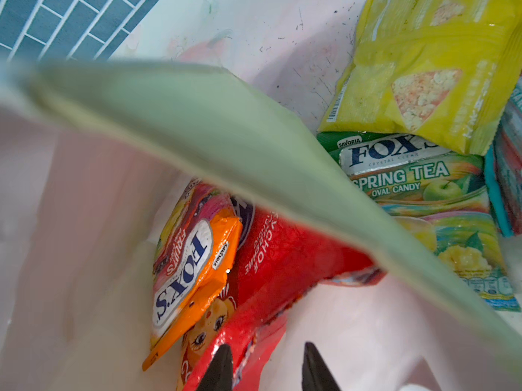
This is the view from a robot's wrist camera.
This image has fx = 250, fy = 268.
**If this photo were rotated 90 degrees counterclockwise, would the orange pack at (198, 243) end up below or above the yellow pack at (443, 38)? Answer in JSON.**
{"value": "below"}

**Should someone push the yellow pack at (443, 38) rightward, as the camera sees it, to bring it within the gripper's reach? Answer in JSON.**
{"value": "no"}

